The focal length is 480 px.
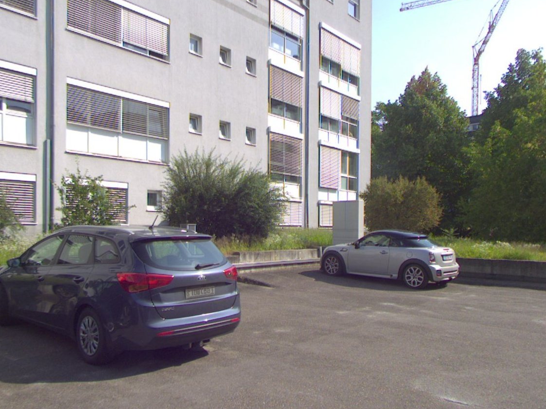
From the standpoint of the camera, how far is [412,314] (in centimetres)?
843

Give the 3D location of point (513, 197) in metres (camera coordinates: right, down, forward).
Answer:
(9.71, -0.23, 20.52)

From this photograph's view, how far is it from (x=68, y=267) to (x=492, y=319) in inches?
259

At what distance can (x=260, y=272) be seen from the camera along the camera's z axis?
13.0m

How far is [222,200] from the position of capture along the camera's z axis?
13.8 m

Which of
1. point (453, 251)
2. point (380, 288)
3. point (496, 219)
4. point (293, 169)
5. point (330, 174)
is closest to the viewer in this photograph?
point (380, 288)

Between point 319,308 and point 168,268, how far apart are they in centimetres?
432

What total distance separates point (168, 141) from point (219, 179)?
526 cm

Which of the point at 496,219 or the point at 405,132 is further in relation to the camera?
the point at 405,132

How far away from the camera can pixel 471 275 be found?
13426mm

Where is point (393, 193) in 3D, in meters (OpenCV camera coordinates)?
(5.74, -0.51, 23.89)

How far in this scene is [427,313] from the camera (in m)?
8.49

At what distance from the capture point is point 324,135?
27.0 meters

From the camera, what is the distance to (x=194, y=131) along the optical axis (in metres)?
19.3

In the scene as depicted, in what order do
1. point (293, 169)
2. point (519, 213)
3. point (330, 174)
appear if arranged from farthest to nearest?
1. point (330, 174)
2. point (293, 169)
3. point (519, 213)

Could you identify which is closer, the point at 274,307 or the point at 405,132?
the point at 274,307

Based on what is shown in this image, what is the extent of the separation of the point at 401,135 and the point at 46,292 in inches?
1407

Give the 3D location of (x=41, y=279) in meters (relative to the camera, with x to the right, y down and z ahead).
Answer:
(-2.96, 0.92, 5.94)

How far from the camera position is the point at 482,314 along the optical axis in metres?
8.21

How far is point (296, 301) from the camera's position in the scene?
31.3 feet

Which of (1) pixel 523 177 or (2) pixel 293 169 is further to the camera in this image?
(2) pixel 293 169

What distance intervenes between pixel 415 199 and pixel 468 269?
1093 centimetres

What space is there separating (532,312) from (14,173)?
43.5 feet
